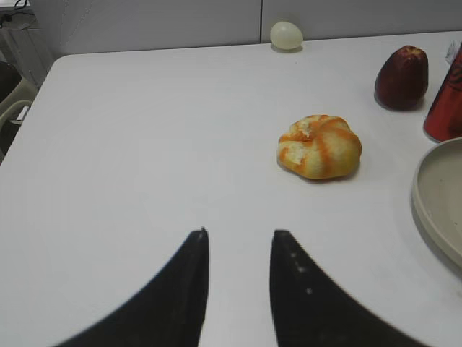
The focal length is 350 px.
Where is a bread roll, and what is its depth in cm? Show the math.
Pixel: (320, 146)
Endpoints: (278, 147), (361, 147)
Apparent size = 361 - 278 = 83 px
Physical size: about 9.3 cm
Distance = focal length * physical size / apparent size = 350 * 9.3 / 83 = 39.2 cm
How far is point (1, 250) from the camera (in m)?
0.37
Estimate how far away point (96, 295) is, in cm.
33.4
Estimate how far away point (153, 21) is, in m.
0.62
